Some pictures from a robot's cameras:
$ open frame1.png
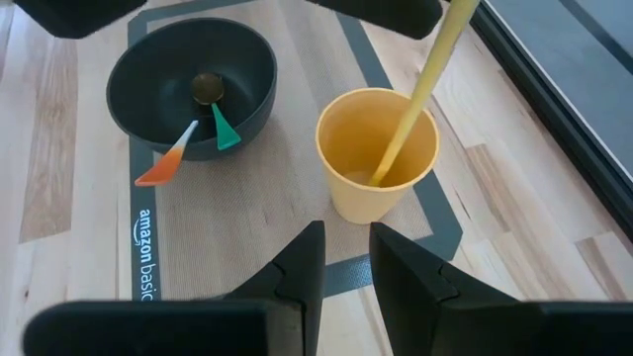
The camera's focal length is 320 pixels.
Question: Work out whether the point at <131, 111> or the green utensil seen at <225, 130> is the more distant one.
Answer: The point at <131, 111>

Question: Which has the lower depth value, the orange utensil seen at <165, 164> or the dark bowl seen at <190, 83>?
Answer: The orange utensil

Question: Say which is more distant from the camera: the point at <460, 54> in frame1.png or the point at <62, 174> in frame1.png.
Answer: The point at <460, 54> in frame1.png

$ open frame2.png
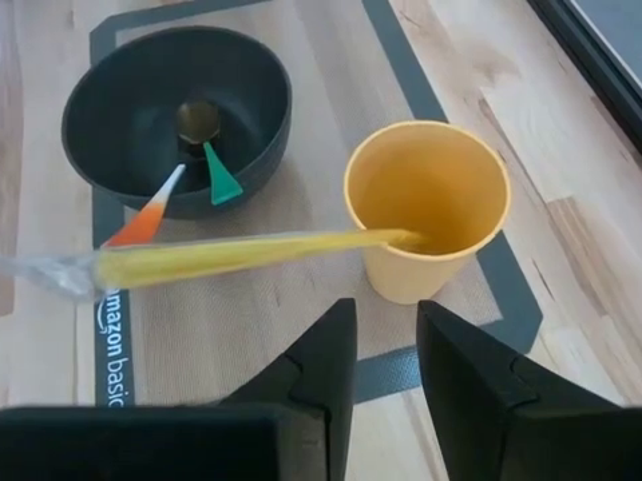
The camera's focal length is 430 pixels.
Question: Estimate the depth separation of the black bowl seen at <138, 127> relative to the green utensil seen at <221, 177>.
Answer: 8.4 cm

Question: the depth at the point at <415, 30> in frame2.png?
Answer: 40.9 cm

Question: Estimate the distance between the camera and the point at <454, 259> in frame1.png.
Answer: 27.8 cm

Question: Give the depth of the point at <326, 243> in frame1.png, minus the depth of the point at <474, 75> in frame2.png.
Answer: -9.2 cm

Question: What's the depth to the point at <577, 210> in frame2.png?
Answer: 31.1 cm

